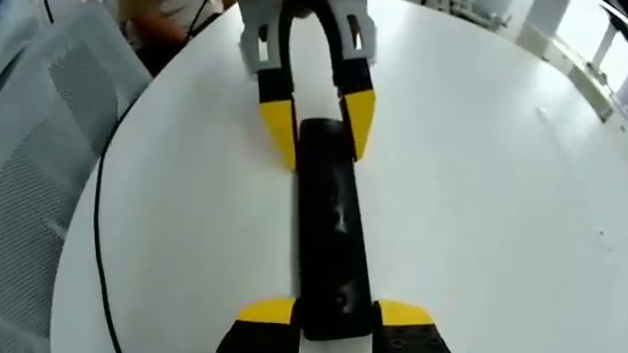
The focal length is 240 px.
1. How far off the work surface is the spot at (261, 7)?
Its height is 3.8 inches.
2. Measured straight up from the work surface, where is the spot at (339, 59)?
Its height is 2.7 inches.
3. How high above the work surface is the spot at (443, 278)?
Its height is 0.0 inches.
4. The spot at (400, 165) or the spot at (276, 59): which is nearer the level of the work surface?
The spot at (400, 165) is lower.
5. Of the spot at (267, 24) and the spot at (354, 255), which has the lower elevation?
It's the spot at (354, 255).
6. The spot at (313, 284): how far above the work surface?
Its height is 0.9 inches.
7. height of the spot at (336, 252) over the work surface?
Its height is 1.0 inches.
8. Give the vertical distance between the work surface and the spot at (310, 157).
It's 0.6 inches up.
